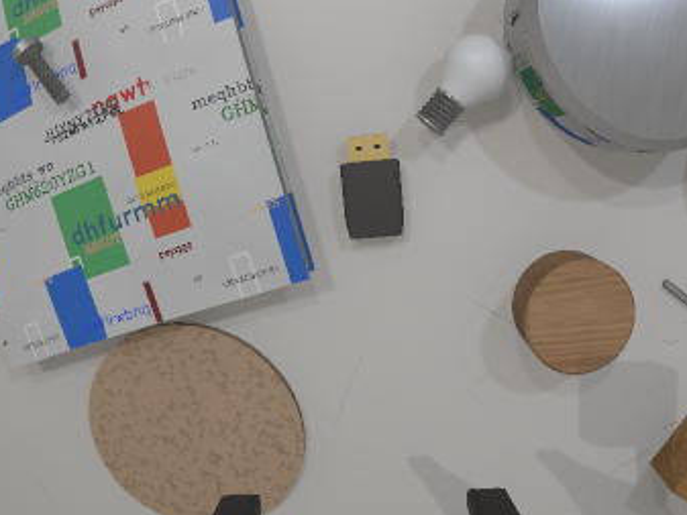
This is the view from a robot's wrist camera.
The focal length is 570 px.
Input: distance from camera to the coaster located at x=194, y=422?
Output: 21.7 centimeters
Input: Depth to the book located at x=135, y=121, please.
Output: 18.3 centimeters
Input: the cylinder located at x=573, y=312 further than 10 centimeters from cam
Output: yes
Input: How far away does the plug located at x=372, y=188 sit from the point where this was shot?
Output: 19.2 centimeters
Input: Report the depth value at the spot at pixel x=325, y=495.
Output: 22.4 centimeters
Input: Tell me the distance between the can located at x=628, y=31 and the bolt located at x=39, y=66.
Output: 19.3 centimeters
